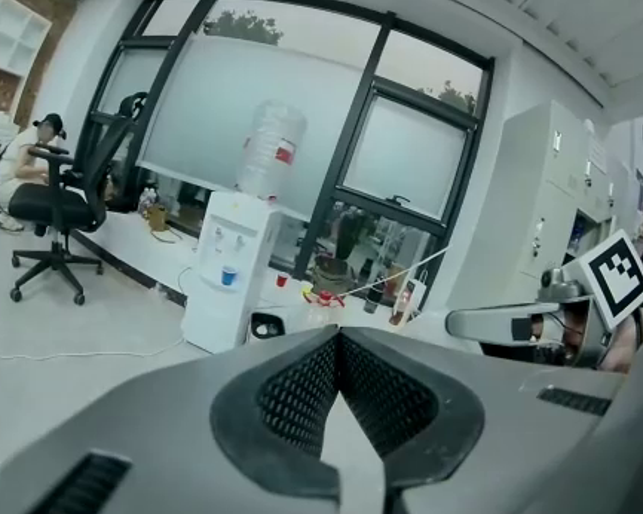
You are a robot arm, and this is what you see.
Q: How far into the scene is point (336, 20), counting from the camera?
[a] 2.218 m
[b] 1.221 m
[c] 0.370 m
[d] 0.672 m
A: [b] 1.221 m
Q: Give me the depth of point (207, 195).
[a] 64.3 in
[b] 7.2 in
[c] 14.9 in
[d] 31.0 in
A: [a] 64.3 in
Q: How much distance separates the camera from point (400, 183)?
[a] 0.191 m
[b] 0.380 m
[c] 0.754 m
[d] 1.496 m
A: [d] 1.496 m
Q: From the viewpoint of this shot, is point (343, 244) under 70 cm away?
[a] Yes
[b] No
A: [b] No
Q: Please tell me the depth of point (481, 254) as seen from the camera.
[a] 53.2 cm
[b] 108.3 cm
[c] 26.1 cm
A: [b] 108.3 cm
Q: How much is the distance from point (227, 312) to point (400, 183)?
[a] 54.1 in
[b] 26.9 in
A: [a] 54.1 in
